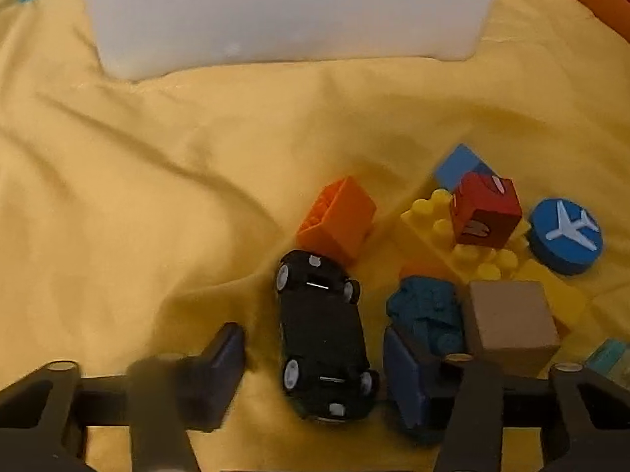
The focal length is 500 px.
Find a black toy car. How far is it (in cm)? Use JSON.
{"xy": [328, 376], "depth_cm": 14.6}
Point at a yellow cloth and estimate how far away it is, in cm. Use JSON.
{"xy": [8, 210], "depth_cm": 19.0}
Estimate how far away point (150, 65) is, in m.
0.26
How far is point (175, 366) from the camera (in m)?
0.10
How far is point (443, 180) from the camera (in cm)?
21.0
